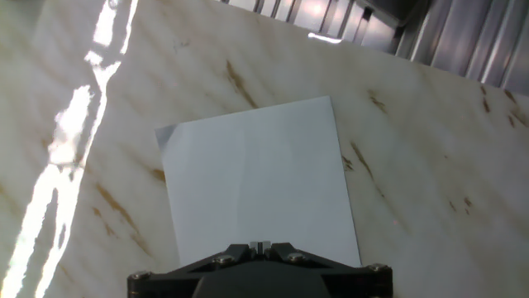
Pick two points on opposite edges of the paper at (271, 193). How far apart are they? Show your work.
Real span ≈ 20.8 cm
Edge pixels: (171, 212), (345, 180)
Span in the image = √((345 − 171)² + (212 − 180)²) = 177 px
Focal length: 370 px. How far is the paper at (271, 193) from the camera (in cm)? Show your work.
Depth = focal length × real span ÷ span in the image = 370 × 20.8 ÷ 177 = 43.5 cm
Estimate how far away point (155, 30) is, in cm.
44.2
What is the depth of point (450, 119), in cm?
41.1
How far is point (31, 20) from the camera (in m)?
0.456
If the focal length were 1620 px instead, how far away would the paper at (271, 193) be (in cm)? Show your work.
Depth = focal length × real span ÷ span in the image = 1620 × 20.8 ÷ 177 = 190.4 cm
